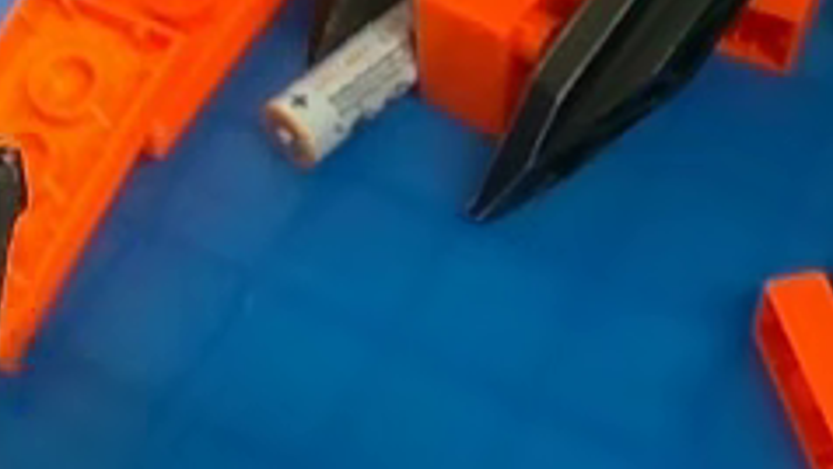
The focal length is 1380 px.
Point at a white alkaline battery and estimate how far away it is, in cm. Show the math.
Position in the image: (313, 117)
Endpoints: (281, 142), (410, 40)
Span in the image = √((410 - 281)² + (142 - 40)²) = 164 px
Physical span ≈ 2.9 cm
Depth = focal length × physical span / span in the image = 1380 × 2.9 / 164 = 24.4 cm
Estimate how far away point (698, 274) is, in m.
0.222
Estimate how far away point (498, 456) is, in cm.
20.7
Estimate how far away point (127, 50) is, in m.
0.236
